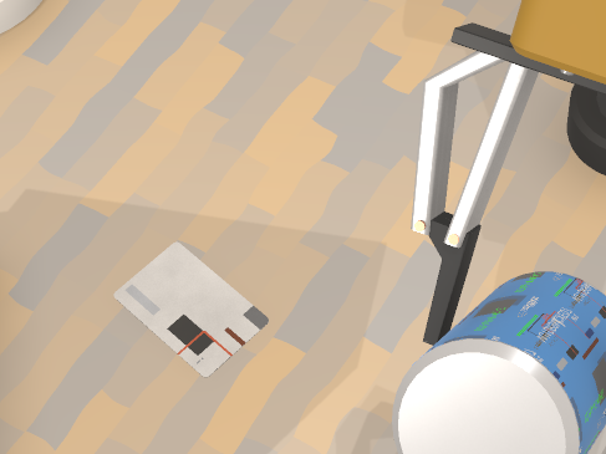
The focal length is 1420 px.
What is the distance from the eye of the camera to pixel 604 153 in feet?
2.89

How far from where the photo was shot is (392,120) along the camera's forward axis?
37.04 inches

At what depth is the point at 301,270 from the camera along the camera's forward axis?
883mm

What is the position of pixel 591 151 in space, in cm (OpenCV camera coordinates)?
(18.2, -4.8, 88.7)

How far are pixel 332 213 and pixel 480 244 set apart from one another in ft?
0.32

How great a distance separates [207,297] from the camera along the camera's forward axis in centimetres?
87.7

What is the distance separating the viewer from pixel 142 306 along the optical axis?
878 mm

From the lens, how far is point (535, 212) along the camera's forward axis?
0.89 metres

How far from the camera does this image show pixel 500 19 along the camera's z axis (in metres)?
0.98

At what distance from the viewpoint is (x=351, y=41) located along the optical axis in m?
0.98

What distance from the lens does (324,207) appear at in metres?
0.91

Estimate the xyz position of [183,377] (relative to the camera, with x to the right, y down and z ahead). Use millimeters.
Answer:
(-71, 90, 849)

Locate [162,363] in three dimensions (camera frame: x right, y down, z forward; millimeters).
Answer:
(-84, 82, 856)
